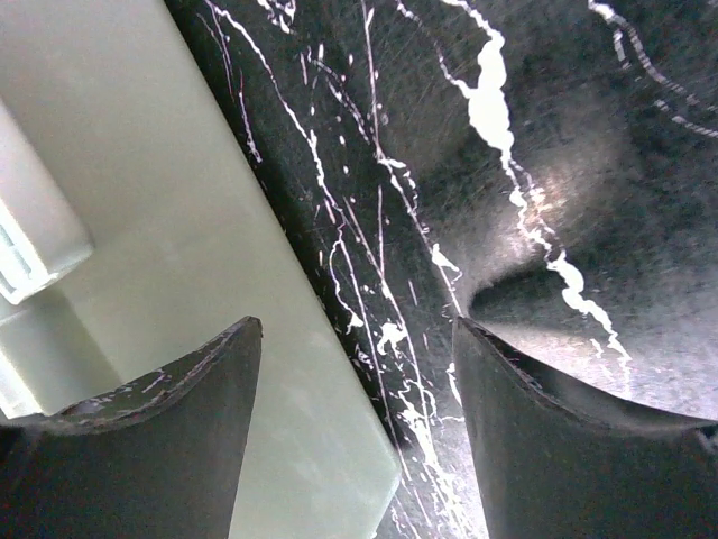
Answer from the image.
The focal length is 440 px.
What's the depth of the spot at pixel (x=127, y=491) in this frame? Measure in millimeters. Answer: About 65 millimeters from the camera.
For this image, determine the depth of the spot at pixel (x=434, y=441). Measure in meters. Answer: 0.20 meters.
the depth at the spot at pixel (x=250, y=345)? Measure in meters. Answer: Depth: 0.13 meters.
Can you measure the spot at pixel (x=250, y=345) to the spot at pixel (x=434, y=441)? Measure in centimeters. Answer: The distance is about 11 centimeters.
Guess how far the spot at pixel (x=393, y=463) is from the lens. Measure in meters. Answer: Roughly 0.21 meters from the viewpoint.
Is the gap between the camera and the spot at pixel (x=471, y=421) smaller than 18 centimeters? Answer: Yes.
